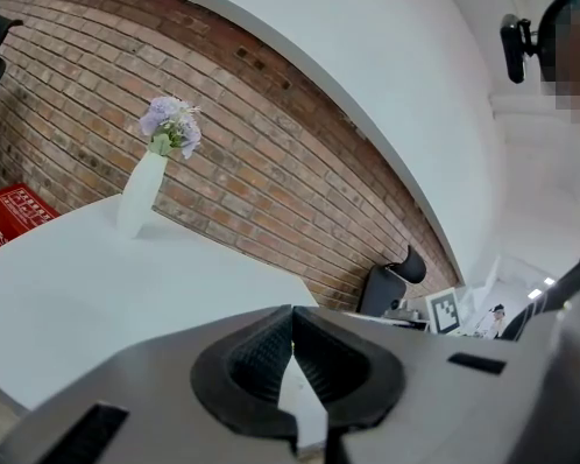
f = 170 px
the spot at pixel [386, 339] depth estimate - 6.7 cm.
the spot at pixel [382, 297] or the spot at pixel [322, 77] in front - The spot at pixel [322, 77].
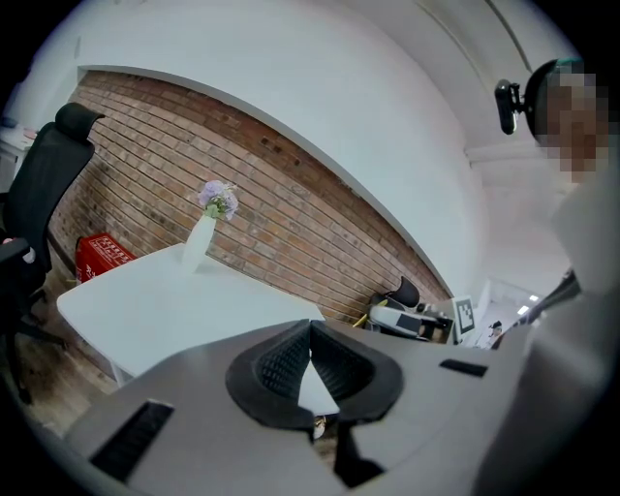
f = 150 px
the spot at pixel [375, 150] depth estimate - 65.1 cm.
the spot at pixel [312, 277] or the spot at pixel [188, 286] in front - The spot at pixel [188, 286].
